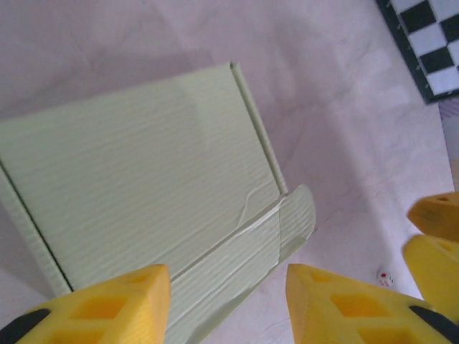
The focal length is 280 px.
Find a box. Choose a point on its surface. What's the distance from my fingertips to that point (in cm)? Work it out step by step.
Where the fingertips would meet: at (227, 279), depth: about 9.3 cm
Box: at (143, 186), depth: about 14.6 cm
Forward = object depth - fingertip depth = 14.6 - 9.3 = 5.3 cm
Right of the fingertips: about -4.3 cm
Down from the fingertips: about -2.8 cm
Distance = sqrt(forward^2 + right^2 + down^2) = sqrt(5.3^2 + (-4.3)^2 + (-2.8)^2) = 7.4 cm
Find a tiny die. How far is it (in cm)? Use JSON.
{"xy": [385, 276], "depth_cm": 35.4}
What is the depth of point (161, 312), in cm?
8.3
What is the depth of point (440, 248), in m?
0.13
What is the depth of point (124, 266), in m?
0.14
